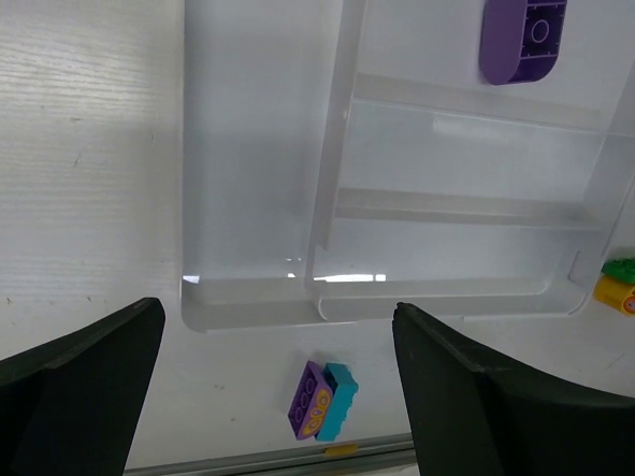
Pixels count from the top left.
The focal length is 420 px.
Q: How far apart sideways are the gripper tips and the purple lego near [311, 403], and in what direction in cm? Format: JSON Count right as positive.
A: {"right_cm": 2.3}
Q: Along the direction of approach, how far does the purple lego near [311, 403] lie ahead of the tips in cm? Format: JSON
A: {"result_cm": 5.4}
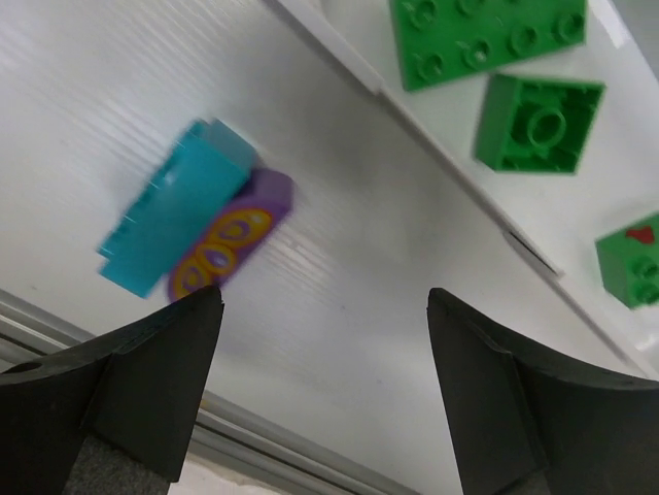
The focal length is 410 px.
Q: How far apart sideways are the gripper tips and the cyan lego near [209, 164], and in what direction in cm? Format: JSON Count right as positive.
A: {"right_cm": -3.5}
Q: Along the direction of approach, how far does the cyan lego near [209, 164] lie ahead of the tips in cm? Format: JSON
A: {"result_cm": 2.0}
